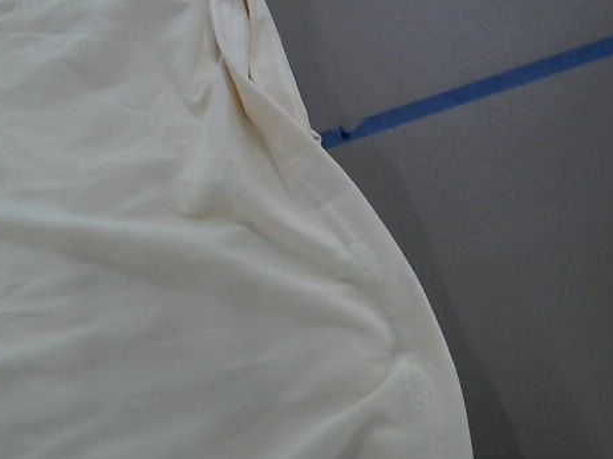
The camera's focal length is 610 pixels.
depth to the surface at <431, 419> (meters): 0.25
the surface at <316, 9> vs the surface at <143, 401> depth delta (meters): 0.07
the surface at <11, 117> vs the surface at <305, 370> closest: surface at <305, 370>
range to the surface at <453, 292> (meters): 0.26
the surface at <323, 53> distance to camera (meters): 0.32
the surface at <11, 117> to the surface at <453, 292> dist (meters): 0.25
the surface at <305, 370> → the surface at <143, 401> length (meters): 0.07
